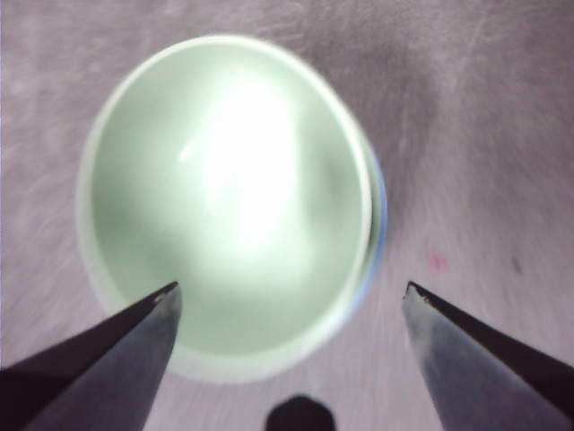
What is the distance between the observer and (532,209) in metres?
0.207

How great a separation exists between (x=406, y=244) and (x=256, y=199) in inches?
3.45

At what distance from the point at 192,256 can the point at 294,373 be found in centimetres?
9.2

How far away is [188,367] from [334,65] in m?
0.209

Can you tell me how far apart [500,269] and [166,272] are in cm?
17.3

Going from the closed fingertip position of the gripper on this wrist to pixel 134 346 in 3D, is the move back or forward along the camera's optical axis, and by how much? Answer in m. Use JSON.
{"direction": "back", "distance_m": 0.056}

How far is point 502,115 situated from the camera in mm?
214

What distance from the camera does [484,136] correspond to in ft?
0.710

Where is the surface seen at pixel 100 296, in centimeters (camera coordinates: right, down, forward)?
(-13.5, 5.8, 28.4)

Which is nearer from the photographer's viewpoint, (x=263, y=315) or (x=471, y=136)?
(x=263, y=315)

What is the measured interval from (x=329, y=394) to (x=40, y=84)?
1.022 ft

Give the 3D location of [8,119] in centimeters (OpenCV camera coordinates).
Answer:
(-23.0, -7.6, 32.6)

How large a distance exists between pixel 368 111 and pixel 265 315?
0.429 ft

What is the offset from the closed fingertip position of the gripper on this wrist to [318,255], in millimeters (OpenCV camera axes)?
(12, -5, 66)

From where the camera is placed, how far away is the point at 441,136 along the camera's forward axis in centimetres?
22.3

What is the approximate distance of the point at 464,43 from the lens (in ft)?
0.732

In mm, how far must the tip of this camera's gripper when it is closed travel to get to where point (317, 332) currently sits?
33

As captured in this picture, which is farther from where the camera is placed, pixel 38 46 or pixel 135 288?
pixel 38 46

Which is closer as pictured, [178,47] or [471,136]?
[178,47]

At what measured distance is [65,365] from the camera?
6.4cm

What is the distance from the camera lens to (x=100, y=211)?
189 mm

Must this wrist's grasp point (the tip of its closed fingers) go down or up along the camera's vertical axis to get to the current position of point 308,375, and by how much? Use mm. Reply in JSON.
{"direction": "down", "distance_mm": 68}

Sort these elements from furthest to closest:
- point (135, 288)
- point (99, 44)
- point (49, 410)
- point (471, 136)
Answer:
1. point (99, 44)
2. point (471, 136)
3. point (135, 288)
4. point (49, 410)

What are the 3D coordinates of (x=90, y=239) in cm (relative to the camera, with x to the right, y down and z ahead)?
(-9.4, 1.2, 18.7)

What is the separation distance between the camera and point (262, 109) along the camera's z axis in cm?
20.4

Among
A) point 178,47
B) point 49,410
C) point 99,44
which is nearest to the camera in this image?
point 49,410

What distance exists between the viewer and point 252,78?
0.183 meters
